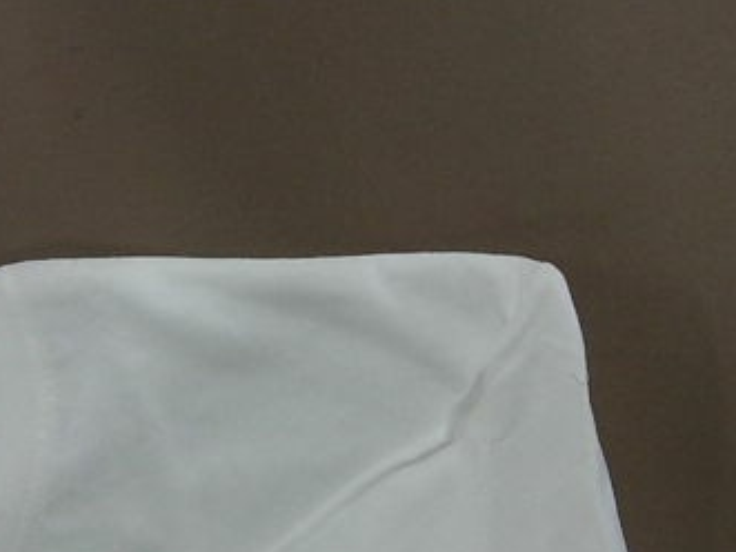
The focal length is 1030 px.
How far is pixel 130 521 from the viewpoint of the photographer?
0.33m

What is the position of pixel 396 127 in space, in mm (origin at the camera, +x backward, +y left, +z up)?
(-298, -8, 43)

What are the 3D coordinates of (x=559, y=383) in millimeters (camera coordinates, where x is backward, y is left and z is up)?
(-278, -52, -29)

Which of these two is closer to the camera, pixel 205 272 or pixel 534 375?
pixel 534 375

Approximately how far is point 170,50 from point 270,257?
70 mm

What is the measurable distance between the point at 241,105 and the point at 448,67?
0.212 ft

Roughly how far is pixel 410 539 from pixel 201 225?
0.11 m

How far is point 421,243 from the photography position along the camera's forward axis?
0.30m

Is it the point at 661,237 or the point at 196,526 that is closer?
the point at 661,237

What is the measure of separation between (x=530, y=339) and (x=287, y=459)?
8.4cm

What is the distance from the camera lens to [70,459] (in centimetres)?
33.7

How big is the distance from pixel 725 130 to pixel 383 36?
100 mm

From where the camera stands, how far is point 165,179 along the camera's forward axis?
0.32m

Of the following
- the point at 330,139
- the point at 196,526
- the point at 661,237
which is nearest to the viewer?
the point at 661,237

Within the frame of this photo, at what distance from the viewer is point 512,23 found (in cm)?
28.5

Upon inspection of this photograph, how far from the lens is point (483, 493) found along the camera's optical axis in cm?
29.6

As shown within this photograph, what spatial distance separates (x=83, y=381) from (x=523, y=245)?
146 millimetres

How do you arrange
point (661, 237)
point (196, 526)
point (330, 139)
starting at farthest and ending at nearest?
1. point (196, 526)
2. point (330, 139)
3. point (661, 237)

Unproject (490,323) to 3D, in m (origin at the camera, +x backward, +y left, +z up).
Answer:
(-0.291, -0.035, -0.014)

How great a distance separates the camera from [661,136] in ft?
0.91

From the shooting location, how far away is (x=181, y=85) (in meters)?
0.32

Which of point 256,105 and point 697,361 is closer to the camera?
point 697,361

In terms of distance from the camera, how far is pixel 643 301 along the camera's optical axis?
0.28m
